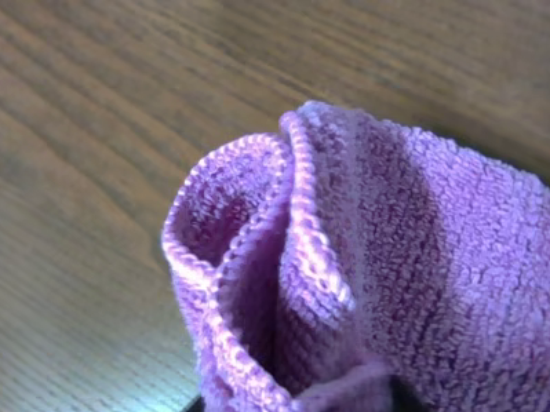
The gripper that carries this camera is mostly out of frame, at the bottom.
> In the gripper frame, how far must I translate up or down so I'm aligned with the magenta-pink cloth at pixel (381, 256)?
Up 0.4 in.
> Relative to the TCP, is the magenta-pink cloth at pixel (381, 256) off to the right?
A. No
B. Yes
B. Yes
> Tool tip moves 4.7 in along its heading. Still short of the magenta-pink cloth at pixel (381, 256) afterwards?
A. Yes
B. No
B. No
